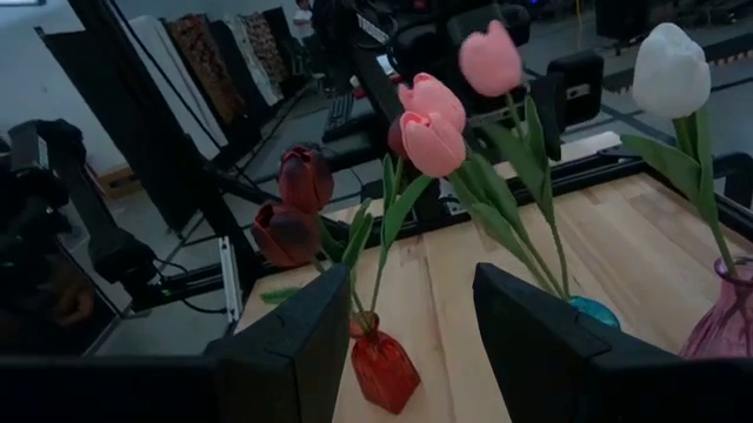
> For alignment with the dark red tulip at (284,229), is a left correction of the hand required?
Yes
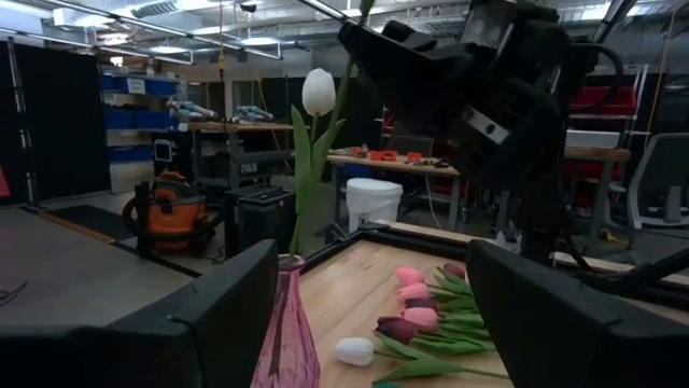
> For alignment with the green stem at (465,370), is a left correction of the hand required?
No
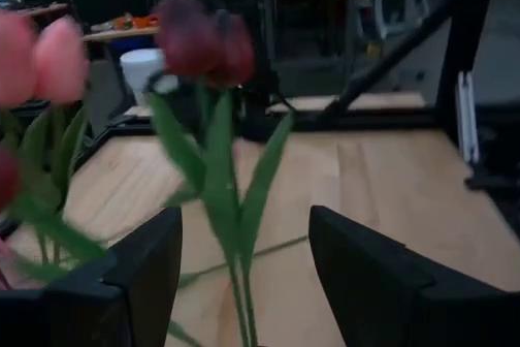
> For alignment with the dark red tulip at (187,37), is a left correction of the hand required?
Yes
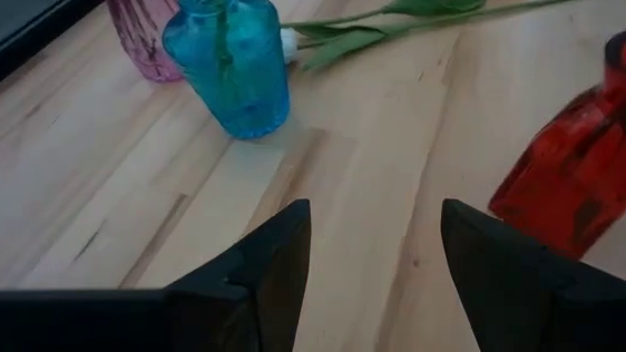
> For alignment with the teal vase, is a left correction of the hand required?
Yes
